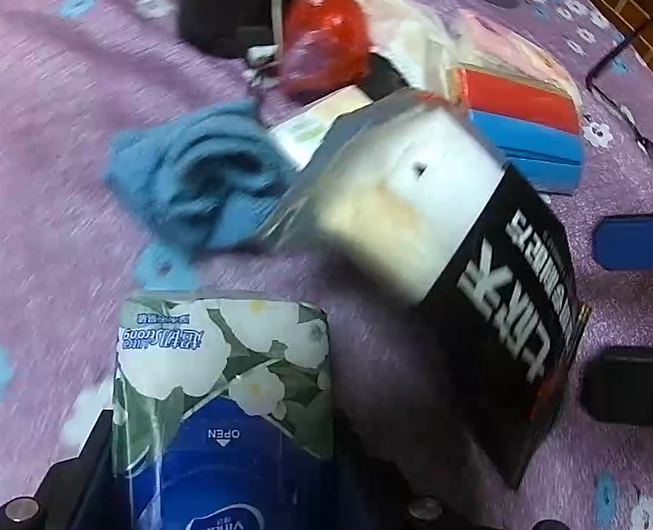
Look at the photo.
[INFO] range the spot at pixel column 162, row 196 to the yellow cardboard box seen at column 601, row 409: Not in frame
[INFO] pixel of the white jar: Not in view
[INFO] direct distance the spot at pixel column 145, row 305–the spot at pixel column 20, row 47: 17.2 cm
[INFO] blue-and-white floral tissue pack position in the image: column 226, row 441
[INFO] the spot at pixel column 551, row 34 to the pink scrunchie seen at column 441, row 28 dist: Pink scrunchie not found
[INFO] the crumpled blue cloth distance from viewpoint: 11.7 cm
